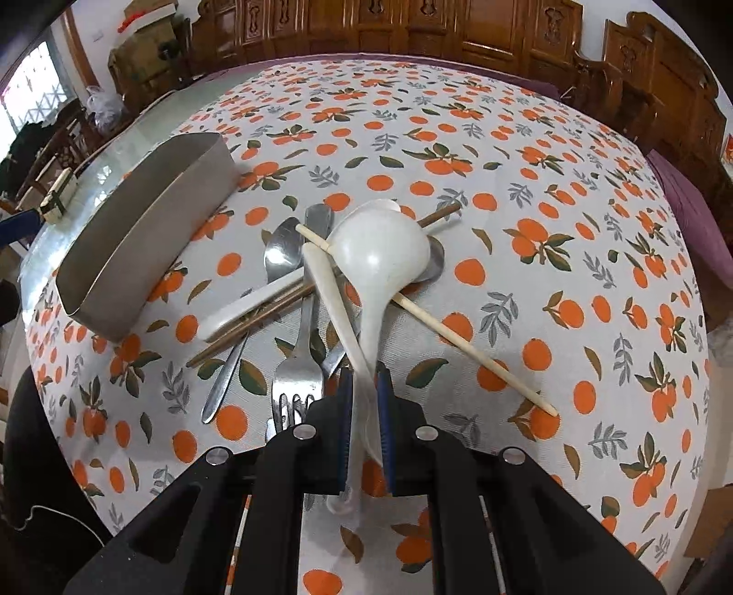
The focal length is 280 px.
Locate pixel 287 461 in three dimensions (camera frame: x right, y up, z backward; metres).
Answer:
(-0.020, -0.040, -0.064)

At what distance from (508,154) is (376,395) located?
0.873 ft

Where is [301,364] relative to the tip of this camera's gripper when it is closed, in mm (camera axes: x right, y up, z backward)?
(-34, 8, -12)

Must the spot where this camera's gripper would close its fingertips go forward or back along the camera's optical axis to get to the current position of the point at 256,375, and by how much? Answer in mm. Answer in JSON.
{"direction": "forward", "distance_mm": 25}

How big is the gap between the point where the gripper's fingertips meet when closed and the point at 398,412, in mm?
40

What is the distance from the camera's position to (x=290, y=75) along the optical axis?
41.5cm

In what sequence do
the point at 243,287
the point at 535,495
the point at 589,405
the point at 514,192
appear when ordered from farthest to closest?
the point at 514,192, the point at 243,287, the point at 589,405, the point at 535,495

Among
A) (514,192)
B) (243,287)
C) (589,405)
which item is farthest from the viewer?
(514,192)

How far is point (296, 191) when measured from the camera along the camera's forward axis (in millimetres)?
223

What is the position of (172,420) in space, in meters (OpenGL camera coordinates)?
(-0.126, -0.073, -0.142)

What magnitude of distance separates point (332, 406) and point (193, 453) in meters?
0.114

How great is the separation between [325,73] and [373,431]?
1.915 feet

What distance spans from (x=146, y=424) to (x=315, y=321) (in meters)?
0.145

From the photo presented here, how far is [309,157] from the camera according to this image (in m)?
0.246

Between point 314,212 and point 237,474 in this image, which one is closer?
point 237,474

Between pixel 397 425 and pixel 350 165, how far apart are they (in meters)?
0.224

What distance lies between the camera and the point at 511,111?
0.945 ft

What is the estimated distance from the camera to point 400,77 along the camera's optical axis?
35.6 cm

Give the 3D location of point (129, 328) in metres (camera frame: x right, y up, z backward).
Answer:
(-0.197, -0.017, -0.175)

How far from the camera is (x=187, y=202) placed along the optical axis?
0.624 ft

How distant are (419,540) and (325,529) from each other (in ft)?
0.162

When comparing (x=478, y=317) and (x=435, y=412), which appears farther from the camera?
(x=478, y=317)

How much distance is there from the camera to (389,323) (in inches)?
6.39

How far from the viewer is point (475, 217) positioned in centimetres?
19.5

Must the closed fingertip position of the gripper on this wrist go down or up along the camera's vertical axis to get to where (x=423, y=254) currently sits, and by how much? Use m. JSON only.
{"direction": "up", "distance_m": 0.066}

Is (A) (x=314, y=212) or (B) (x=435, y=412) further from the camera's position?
(A) (x=314, y=212)

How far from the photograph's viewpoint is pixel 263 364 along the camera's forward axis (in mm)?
157
